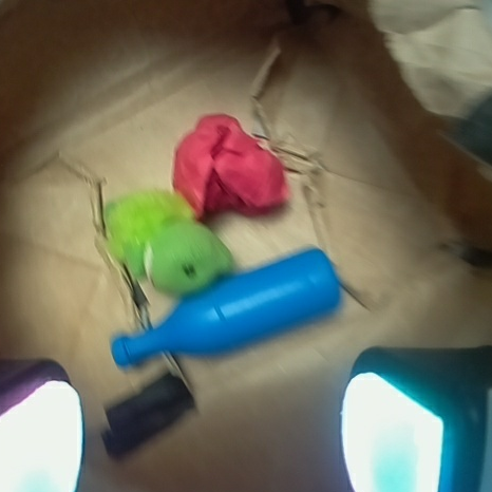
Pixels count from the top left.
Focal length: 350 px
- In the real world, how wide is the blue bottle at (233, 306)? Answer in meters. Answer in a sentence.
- A gripper closing on the blue bottle at (233, 306) needs an opening of about 0.031 meters.
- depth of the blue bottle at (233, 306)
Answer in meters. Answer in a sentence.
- From the lens, the blue bottle at (233, 306) is about 0.154 meters away.
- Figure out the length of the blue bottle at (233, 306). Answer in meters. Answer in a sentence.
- The estimate for the length of the blue bottle at (233, 306) is 0.110 meters.
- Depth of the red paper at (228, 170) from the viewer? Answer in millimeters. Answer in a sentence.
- The camera is separated from the red paper at (228, 170) by 151 millimeters.
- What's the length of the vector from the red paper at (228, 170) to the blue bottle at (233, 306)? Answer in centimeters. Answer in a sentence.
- Measured point to point, the red paper at (228, 170) and the blue bottle at (233, 306) are 5.9 centimeters apart.
